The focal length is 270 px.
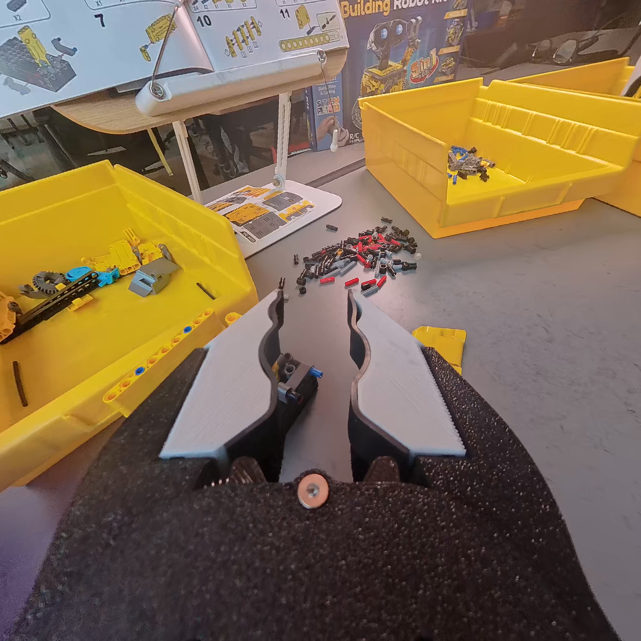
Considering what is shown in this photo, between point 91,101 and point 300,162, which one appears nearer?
point 91,101

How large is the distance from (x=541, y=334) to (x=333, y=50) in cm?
38.9

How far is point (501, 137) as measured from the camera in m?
0.415

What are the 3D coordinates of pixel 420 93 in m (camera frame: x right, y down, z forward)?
(0.163, -0.370, 0.438)

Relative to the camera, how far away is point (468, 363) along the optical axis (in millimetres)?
207

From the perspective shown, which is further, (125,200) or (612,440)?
(125,200)

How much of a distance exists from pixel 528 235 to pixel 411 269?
149mm

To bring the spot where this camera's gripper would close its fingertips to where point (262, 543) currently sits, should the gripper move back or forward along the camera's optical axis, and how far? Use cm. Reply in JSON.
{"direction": "back", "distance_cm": 10.7}

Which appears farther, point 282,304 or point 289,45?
point 289,45

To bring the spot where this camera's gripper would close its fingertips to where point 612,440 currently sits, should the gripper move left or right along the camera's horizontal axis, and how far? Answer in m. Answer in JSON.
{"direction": "right", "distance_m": 0.175}

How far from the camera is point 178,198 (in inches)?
8.92

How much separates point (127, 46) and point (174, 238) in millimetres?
148

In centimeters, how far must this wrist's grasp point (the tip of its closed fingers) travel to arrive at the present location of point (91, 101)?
25.0

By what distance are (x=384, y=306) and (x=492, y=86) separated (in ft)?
1.449

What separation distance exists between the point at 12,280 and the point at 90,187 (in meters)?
0.141

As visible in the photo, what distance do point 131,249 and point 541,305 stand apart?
457 mm

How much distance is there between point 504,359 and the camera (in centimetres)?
20.6

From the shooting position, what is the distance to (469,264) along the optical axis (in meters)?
0.286

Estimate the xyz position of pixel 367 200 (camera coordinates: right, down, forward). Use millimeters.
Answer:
(72, -184, 412)

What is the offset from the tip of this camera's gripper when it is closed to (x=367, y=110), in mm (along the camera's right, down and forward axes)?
(72, -305, 256)

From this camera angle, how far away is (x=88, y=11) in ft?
0.645

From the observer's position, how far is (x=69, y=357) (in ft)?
0.821

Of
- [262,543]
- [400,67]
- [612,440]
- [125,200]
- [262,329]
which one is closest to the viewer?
[262,543]

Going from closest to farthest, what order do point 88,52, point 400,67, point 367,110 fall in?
point 88,52, point 367,110, point 400,67

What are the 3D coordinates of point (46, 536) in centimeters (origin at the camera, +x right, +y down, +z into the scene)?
(-16.2, 12.8, 15.9)

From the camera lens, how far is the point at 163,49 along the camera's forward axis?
0.220m

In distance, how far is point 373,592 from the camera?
0.040 metres
